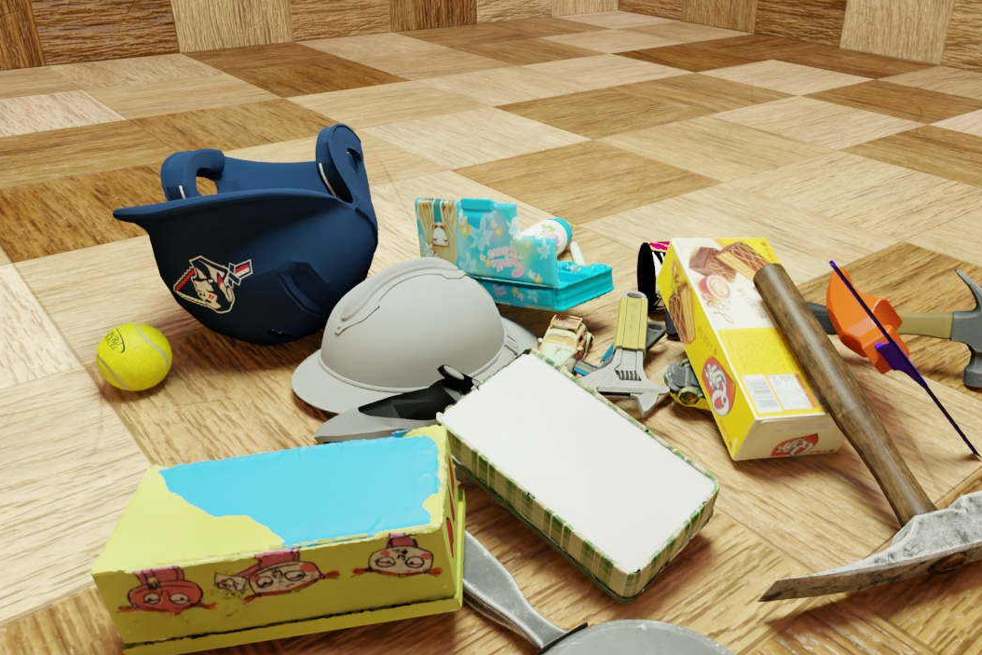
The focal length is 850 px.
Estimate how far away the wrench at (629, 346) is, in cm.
84.1
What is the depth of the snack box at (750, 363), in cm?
80.4
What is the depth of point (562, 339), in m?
0.867
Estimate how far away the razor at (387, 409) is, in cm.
75.9
